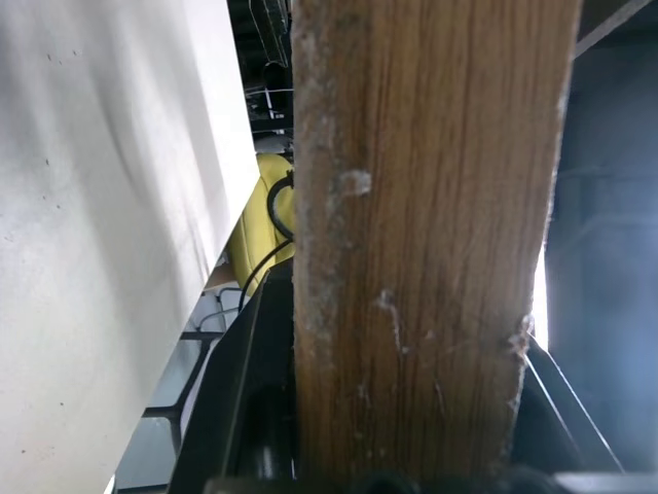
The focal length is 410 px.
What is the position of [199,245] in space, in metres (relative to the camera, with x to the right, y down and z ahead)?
(-0.121, -0.003, 0.381)

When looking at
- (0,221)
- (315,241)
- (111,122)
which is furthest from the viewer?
(111,122)

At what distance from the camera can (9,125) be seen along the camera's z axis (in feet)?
0.578

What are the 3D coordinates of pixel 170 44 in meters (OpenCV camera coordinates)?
(-0.137, -0.176, 0.347)

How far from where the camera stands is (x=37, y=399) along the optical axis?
0.177 metres

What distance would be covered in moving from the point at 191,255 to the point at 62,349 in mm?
170

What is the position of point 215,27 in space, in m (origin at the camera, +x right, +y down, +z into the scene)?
(-0.137, -0.268, 0.485)

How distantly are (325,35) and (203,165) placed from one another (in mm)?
389

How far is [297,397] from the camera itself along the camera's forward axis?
62 millimetres

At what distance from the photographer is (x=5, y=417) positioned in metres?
0.162

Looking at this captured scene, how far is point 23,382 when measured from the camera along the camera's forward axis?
0.171 metres

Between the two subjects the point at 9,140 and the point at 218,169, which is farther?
the point at 218,169

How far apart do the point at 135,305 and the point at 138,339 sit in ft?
0.072

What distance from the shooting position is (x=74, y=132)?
0.219 m

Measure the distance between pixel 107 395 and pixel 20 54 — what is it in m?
0.178

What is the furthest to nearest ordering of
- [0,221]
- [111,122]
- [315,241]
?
1. [111,122]
2. [0,221]
3. [315,241]

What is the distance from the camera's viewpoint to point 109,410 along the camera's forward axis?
0.224 m

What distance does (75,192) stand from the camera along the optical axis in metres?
0.215

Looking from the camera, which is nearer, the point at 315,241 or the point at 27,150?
the point at 315,241

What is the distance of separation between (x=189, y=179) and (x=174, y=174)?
3.2cm

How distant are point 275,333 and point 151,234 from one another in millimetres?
258

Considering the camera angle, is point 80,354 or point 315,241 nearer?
point 315,241

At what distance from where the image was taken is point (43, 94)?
198 millimetres
